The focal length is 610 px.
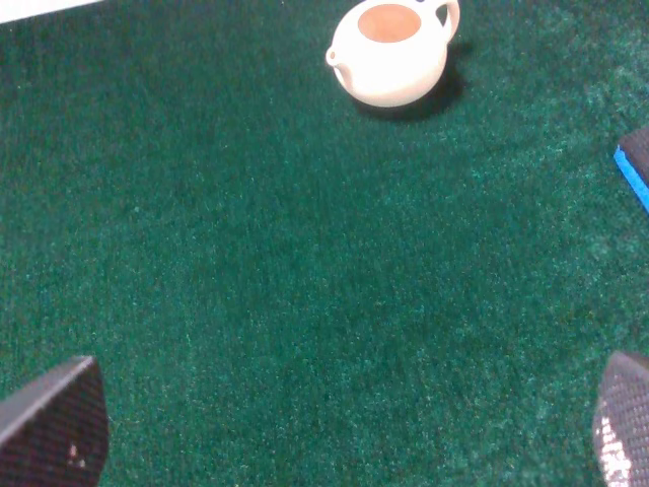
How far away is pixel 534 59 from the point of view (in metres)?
0.510

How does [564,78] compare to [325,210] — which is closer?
[325,210]

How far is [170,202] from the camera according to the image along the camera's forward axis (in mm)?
466

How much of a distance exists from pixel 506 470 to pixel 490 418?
0.029 metres

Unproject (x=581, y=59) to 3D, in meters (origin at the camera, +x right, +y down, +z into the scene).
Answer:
(0.209, -0.146, 0.504)

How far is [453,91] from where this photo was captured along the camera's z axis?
0.499 m

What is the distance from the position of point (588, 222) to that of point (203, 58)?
347 millimetres

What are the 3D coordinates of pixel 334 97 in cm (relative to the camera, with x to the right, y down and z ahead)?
(0.9, -11.7, 50.8)

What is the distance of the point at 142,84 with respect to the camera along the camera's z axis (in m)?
0.539

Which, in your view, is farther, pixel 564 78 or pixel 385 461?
pixel 564 78

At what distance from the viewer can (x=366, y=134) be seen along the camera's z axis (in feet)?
1.587

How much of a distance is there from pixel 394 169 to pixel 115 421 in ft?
0.843

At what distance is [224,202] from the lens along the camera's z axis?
461 mm

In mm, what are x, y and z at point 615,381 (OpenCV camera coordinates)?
(49, 24, 105)

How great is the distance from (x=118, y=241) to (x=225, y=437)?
170 mm

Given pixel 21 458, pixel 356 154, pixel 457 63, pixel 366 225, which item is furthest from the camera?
pixel 457 63

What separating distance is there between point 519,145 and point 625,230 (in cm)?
9.7

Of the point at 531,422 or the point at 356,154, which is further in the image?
the point at 356,154

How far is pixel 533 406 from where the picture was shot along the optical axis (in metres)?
0.360

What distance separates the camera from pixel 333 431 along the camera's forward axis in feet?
1.190

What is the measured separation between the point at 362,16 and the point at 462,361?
0.265m

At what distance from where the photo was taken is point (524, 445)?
13.74 inches

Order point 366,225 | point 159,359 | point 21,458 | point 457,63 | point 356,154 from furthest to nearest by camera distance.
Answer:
point 457,63, point 356,154, point 366,225, point 159,359, point 21,458
